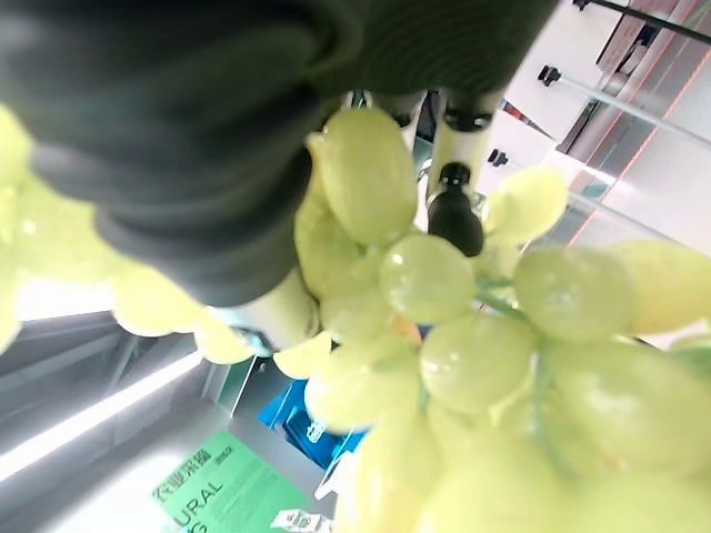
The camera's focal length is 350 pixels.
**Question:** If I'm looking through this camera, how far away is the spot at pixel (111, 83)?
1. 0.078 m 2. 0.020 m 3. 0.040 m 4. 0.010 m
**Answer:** 3.

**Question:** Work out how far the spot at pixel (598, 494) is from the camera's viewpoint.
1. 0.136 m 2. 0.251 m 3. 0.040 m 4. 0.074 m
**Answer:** 4.

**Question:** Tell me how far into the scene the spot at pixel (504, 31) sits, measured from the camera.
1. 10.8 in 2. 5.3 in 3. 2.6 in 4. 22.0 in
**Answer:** 3.

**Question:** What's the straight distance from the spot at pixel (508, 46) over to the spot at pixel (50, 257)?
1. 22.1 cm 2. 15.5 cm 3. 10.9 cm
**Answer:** 3.

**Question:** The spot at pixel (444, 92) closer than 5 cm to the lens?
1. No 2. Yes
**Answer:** 1.

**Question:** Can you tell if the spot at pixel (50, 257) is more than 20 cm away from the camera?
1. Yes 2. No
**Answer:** 2.

